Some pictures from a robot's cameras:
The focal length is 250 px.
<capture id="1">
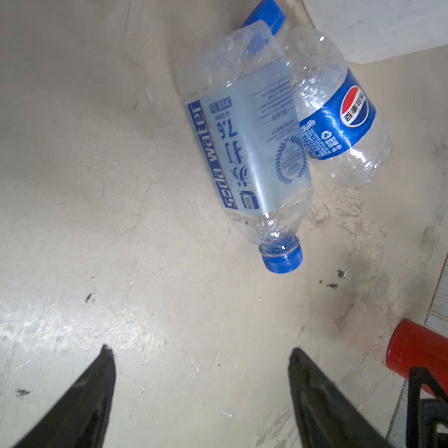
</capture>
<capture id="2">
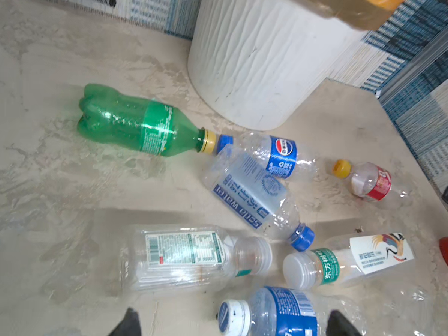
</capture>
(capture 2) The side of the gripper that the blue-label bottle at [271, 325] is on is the right.
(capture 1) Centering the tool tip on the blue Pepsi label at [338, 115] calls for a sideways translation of 10.1 centimetres right.
